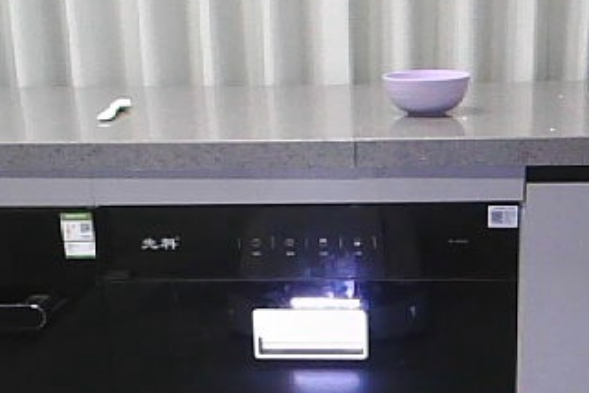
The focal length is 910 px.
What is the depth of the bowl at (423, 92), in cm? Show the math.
Real size ≈ 11.4 cm
Endpoints: (388, 92), (465, 92)
Size in pixels = 465 - 388 = 77 px
Depth = focal length · real size / size in pixels = 910 · 11.4 / 77 = 134.7 cm
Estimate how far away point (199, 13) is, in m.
1.805
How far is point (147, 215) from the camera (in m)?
1.262
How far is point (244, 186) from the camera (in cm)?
123.7
